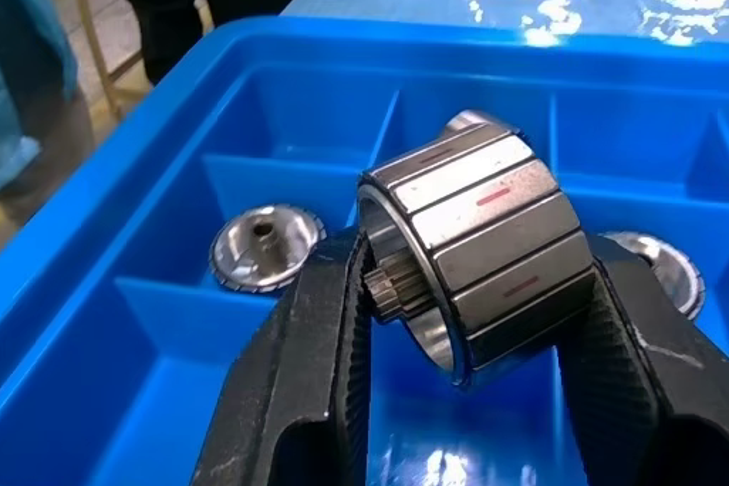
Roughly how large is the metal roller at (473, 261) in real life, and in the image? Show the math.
Physical size ≈ 3.4 cm
Endpoints: (407, 153), (528, 349)
Size in the image = √((528 − 407)² + (349 − 153)²) = 230 px
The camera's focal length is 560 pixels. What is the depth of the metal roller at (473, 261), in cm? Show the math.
Distance = focal length × physical size / size in the image = 560 × 3.4 / 230 = 8.3 cm
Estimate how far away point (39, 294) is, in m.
0.118
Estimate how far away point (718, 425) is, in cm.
5.8
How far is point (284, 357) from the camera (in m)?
0.066
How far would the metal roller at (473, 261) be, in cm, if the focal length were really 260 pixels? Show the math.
Distance = focal length × physical size / size in the image = 260 × 3.4 / 230 = 3.8 cm
